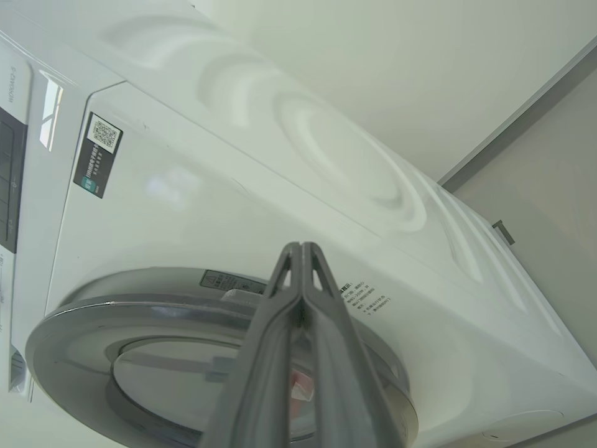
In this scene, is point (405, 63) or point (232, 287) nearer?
point (232, 287)

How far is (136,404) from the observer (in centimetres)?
38.5

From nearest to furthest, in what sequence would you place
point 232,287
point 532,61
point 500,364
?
point 232,287, point 500,364, point 532,61

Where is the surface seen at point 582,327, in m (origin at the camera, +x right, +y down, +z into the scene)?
(0.455, 0.165, 0.481)

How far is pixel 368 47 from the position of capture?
0.70 metres

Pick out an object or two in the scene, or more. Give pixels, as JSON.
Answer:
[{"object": "black sticker", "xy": [97, 155]}, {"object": "door", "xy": [79, 324]}, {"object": "washer", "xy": [216, 186]}]

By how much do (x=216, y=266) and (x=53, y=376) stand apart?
0.816ft

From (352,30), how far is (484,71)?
30.3cm

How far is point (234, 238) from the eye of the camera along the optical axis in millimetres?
230

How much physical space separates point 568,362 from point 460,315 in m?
0.22

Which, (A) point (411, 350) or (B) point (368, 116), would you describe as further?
(B) point (368, 116)

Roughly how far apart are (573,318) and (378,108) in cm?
57.5

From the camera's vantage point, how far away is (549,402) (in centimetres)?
35.6

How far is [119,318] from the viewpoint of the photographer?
232mm

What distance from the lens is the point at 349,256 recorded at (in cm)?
23.8

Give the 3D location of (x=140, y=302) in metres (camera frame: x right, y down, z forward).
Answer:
(-0.119, 0.058, 0.226)

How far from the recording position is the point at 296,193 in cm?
24.1

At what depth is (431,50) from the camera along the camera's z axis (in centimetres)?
68.8
